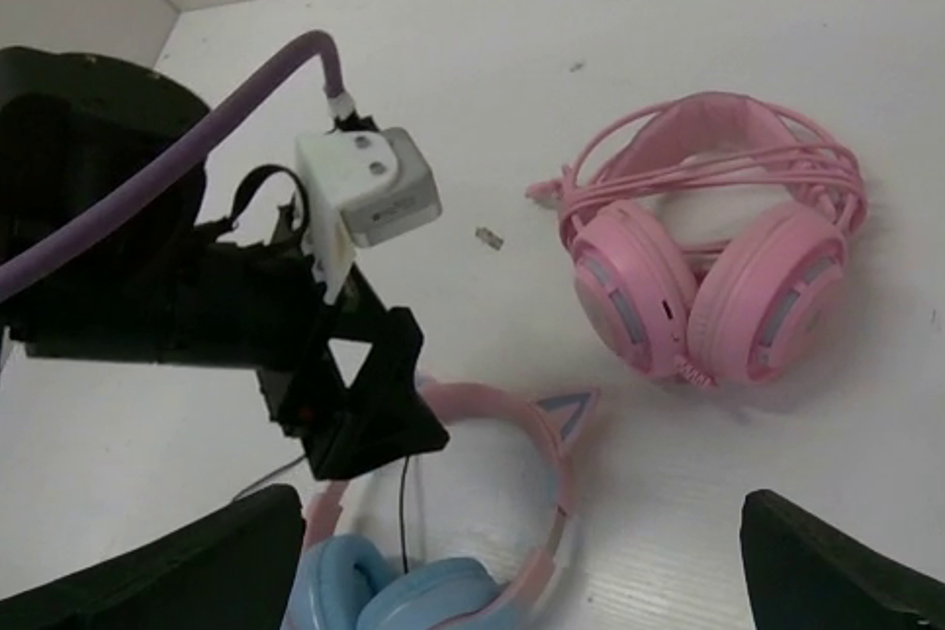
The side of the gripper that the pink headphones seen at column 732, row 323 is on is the right.
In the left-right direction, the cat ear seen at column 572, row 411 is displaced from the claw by 0.8 inches to the right.
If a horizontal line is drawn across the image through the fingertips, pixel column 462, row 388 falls above it.
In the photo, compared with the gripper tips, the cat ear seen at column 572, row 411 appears higher.
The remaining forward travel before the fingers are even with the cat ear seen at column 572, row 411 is 8.9 inches.
